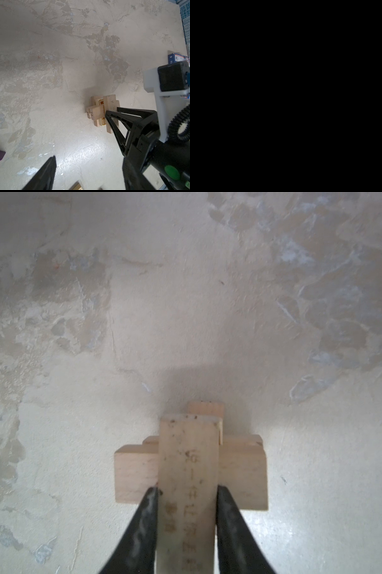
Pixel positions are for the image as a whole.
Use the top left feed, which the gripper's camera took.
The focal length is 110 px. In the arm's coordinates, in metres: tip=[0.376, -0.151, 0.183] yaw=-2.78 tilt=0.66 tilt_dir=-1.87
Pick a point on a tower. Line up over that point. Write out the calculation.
Tower: pixel (101, 111)
Spot straight below the gripper: (56, 118)
Error right in the picture ≈ 0.086 m
Error up in the picture ≈ 0.016 m
Picture right, in the arm's axes = (cos(yaw), sin(yaw)) = (cos(-2.78), sin(-2.78)) = (-0.935, -0.354)
Picture up, in the arm's axes = (-sin(yaw), cos(yaw)) = (0.354, -0.935)
Move = error right × picture right + error up × picture up = 0.086 × (-0.935, -0.354) + 0.016 × (0.354, -0.935) = (-0.075, -0.045) m
Target = tip + move = (0.376, -0.151) + (-0.075, -0.045) = (0.301, -0.196) m
Length of the move = √((-0.075)² + (-0.045)²) = 0.087 m
Lined up to begin with (within 0.02 m)? 0.087 ≥ 0.02, so no
